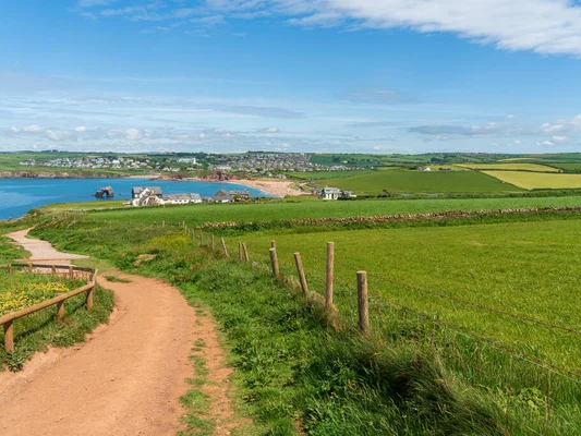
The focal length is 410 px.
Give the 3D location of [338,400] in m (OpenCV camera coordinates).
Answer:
(0.80, 3.06, 6.88)

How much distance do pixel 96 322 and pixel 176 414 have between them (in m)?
6.50

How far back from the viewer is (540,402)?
5577mm

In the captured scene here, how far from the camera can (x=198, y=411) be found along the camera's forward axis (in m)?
7.29

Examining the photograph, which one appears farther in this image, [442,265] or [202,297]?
[442,265]

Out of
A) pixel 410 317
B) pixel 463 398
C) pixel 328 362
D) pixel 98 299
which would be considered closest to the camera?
pixel 463 398

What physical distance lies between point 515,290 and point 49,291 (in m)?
16.0

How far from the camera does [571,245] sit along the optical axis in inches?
993

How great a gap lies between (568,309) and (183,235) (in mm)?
24683

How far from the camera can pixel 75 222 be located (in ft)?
158

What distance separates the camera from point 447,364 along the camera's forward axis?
6.56 m

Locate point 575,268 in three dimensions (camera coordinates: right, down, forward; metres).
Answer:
(12.86, 2.30, 18.58)

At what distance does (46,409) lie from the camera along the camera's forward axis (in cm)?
739

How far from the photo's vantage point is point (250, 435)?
648 cm

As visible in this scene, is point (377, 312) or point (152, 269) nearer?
point (377, 312)

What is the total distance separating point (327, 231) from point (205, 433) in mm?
39544

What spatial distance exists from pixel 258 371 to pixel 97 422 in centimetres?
310

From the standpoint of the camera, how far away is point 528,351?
28.3 ft

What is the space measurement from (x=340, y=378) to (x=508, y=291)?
10.7 meters

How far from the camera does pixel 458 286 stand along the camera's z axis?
53.9 ft

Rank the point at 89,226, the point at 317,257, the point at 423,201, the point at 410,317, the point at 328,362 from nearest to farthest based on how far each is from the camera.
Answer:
the point at 328,362 < the point at 410,317 < the point at 317,257 < the point at 89,226 < the point at 423,201

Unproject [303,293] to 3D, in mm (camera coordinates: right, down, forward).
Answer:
(386, 2239, 12131)

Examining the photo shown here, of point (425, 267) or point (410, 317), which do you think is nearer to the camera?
point (410, 317)
